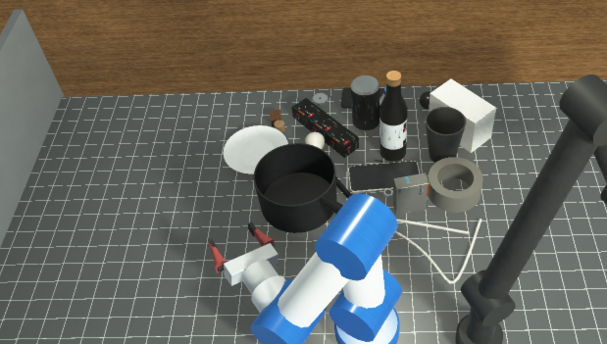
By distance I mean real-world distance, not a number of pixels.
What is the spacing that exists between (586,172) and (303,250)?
642mm

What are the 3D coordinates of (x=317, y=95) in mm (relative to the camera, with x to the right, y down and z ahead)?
(34, -189, 1673)

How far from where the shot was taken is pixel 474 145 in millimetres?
1503

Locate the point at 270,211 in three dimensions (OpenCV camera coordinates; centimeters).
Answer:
(-6.7, 8.0, 138.9)

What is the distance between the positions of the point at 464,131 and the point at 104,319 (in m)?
0.842

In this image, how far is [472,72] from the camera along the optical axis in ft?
8.452

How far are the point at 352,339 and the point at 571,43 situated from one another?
6.253 ft

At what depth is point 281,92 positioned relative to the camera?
5.585 feet

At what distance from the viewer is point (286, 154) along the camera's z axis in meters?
1.472

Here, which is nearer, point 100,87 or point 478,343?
point 478,343

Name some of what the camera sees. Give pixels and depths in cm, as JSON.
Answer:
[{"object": "plate", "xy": [251, 147], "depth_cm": 158.3}, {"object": "bottle", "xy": [393, 120], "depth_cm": 142.1}, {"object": "can", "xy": [365, 102], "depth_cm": 151.6}]

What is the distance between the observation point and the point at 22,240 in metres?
1.473

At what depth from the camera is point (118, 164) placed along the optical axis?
159.2cm

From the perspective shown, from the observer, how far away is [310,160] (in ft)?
4.859

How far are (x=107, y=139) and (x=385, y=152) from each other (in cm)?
66.8

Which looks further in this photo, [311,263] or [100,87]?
[100,87]

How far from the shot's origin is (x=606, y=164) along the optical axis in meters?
0.877
